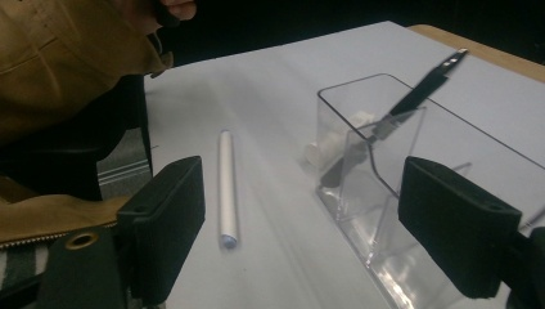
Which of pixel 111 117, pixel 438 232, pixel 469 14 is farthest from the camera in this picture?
pixel 469 14

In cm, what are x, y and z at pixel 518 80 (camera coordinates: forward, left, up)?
(37.7, -33.6, 10.2)

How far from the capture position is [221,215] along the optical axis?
0.765 feet

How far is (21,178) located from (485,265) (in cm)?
45.4

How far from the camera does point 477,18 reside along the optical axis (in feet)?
4.18

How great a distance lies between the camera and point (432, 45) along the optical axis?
0.48 meters

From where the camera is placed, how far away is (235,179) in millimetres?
276

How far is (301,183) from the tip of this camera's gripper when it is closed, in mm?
156

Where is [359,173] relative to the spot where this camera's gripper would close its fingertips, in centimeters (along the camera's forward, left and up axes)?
(5.6, -4.4, -0.3)

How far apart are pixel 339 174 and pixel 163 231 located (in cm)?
14.7

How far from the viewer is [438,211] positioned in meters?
0.08

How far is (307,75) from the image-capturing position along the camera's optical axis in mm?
428

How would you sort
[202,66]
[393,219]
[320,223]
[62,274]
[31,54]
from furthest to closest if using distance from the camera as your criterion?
[202,66] → [31,54] → [320,223] → [393,219] → [62,274]

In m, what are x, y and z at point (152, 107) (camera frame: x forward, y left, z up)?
(0.386, 0.166, 0.066)

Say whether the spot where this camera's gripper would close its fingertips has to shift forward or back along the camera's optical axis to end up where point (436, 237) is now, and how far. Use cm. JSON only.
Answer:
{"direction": "back", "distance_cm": 3.1}

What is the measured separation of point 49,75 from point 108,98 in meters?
0.10

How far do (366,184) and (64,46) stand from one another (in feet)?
1.03

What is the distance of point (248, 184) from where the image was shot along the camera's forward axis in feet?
0.89

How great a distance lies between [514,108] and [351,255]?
0.29m

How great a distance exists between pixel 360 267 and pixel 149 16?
319mm

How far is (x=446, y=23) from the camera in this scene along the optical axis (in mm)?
1315

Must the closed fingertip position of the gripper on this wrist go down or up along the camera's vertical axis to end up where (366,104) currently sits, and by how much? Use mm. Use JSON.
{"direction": "up", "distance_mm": 47}

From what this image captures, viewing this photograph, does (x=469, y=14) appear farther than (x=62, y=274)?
Yes

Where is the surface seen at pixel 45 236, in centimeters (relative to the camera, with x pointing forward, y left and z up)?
(21.6, 17.7, -6.3)

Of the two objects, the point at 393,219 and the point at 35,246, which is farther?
the point at 35,246

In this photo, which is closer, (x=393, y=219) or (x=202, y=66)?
(x=393, y=219)

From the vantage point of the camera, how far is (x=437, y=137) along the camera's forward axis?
17.9 centimetres
